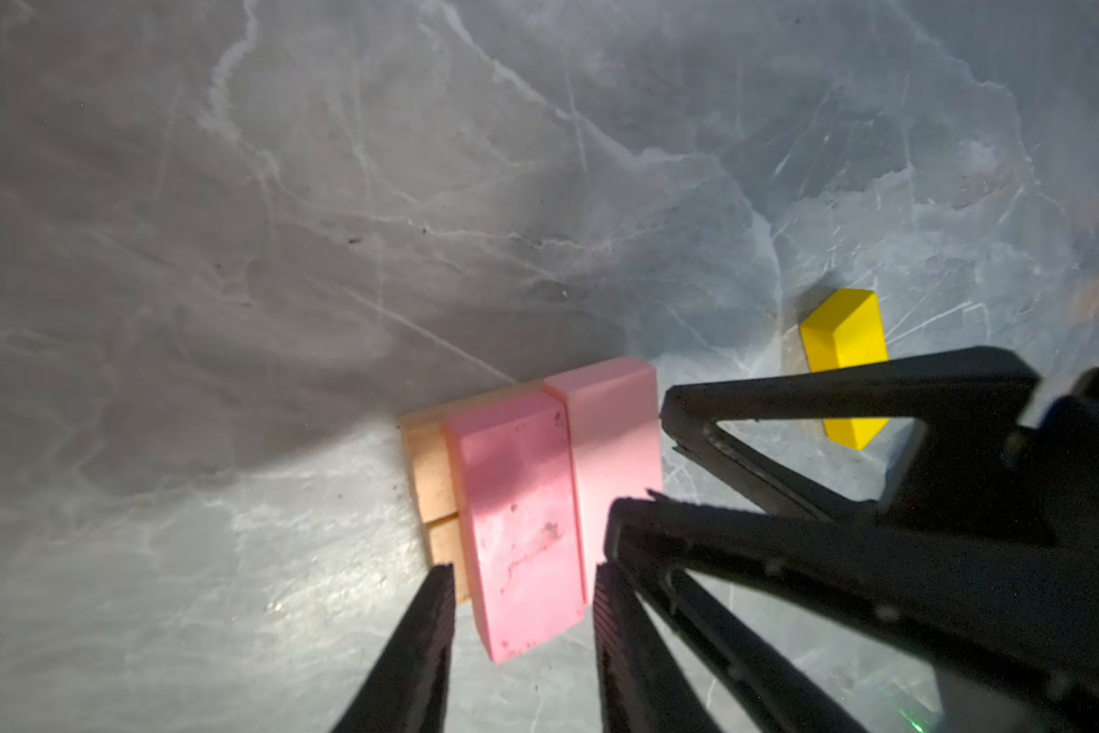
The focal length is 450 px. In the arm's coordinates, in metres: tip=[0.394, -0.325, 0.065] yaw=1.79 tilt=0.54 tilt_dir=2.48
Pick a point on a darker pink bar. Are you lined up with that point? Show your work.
Darker pink bar: at (517, 517)
Going straight down, the gripper lands at: (489, 544)
Error right in the picture ~ 0.008 m
Error up in the picture ~ 0.004 m
Picture right, in the arm's axes = (cos(yaw), sin(yaw)) = (cos(1.79), sin(1.79)) = (-0.217, 0.976)
Picture up, in the arm's axes = (-sin(yaw), cos(yaw)) = (-0.976, -0.217)
Move = error right * picture right + error up * picture up = 0.008 * (-0.217, 0.976) + 0.004 * (-0.976, -0.217) = (-0.006, 0.007) m
Goal = tip + move = (0.394, -0.325) + (-0.006, 0.007) = (0.388, -0.318) m
Distance to move = sqrt((-0.006)**2 + 0.007**2) = 0.009 m
Lined up (within 0.02 m)? 0.009 < 0.02, so yes
